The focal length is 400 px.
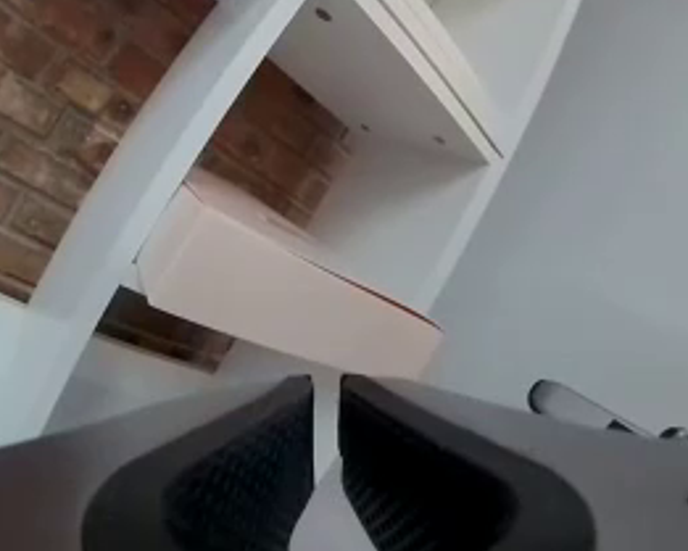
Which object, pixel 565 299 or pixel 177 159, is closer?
pixel 177 159

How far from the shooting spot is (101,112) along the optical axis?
0.402 metres

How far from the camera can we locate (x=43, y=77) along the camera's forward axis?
34.7cm

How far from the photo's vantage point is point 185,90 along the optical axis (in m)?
0.243

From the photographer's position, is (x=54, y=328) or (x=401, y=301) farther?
(x=401, y=301)

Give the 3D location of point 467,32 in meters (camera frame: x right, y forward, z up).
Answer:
(0.168, 0.447, 0.312)

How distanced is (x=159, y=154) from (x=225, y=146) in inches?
12.47

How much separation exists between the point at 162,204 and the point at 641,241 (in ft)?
2.111

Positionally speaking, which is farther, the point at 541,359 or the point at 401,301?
the point at 541,359

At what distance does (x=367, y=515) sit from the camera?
0.107 metres

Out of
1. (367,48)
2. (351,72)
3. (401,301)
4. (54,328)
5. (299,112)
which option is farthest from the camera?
(299,112)

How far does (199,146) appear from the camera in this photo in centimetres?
20.8

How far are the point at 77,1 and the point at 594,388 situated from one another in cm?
83.3

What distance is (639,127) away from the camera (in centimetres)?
57.1

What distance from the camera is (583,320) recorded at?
56.2cm

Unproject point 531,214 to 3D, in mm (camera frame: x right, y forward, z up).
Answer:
(332, 667, 98)

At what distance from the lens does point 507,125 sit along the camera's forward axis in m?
0.364

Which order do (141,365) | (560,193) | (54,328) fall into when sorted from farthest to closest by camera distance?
1. (560,193)
2. (141,365)
3. (54,328)

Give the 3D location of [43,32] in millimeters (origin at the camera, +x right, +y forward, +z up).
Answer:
(-342, 325, 257)

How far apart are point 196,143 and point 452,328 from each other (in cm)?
59.0

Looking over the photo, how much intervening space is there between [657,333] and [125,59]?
2.576 feet

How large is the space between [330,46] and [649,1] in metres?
0.802

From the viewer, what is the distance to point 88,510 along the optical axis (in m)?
0.051
